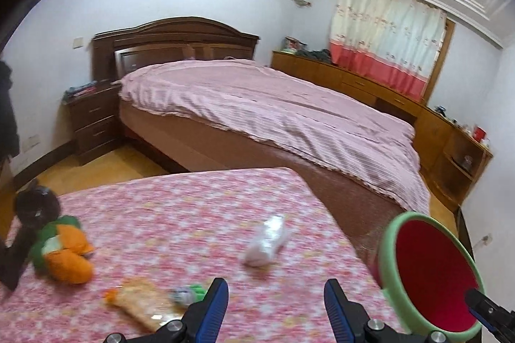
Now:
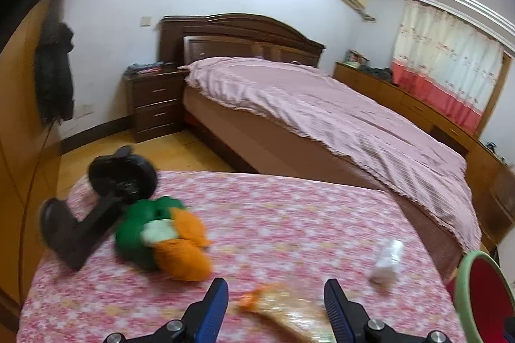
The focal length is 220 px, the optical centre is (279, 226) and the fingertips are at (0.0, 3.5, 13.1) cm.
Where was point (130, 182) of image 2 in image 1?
[39, 210]
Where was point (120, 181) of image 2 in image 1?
[31, 211]
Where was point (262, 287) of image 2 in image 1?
[127, 282]
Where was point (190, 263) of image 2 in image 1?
[69, 267]
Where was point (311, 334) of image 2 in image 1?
[155, 324]
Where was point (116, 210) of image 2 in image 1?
[32, 234]
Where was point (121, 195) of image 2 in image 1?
[34, 222]
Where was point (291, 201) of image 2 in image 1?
[171, 197]
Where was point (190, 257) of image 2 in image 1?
[69, 262]
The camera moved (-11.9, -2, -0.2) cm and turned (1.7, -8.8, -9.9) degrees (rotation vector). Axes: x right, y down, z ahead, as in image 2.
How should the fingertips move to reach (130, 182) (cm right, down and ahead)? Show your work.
Match in image 1: (39, 210)
Lens distortion: too large to triangulate
Estimated depth ≈ 20.8 cm
Right of the camera ≈ -17.2 cm
Down from the camera ≈ -5.1 cm
Offset = (right, down, depth) − fingertips = (-17.2, -5.1, 20.8) − (0.0, 3.5, 13.1) = (-17.2, -8.6, 7.7) cm
If I closed now, would that point be between the fingertips? no
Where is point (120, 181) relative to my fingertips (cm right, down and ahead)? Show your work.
Match in image 1: (31, 211)
Lens distortion: too large to triangulate
Estimated depth ≈ 20.5 cm
Right of the camera ≈ -18.6 cm
Down from the camera ≈ -5.3 cm
Offset = (right, down, depth) − fingertips = (-18.6, -5.3, 20.5) − (0.0, 3.5, 13.1) = (-18.6, -8.8, 7.4) cm
If I closed now, would that point be between the fingertips? no
